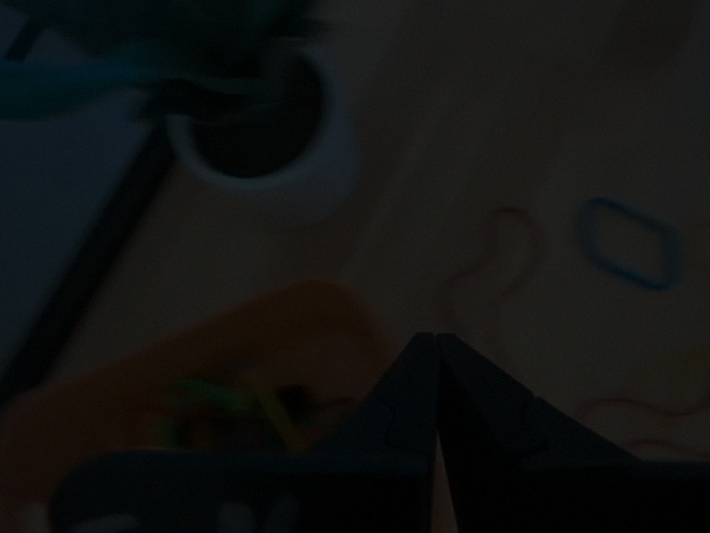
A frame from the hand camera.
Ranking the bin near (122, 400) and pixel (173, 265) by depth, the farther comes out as pixel (173, 265).
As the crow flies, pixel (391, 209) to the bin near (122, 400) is 20 cm.
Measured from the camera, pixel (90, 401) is 27 cm away.
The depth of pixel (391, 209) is 32 cm.
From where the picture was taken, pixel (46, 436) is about 26 cm away.
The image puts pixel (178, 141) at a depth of 27 cm.
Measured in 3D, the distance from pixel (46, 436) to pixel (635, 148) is 39 cm.
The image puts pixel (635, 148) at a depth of 31 cm.
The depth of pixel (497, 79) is 33 cm.
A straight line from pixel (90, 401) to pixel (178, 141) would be 15 cm long.
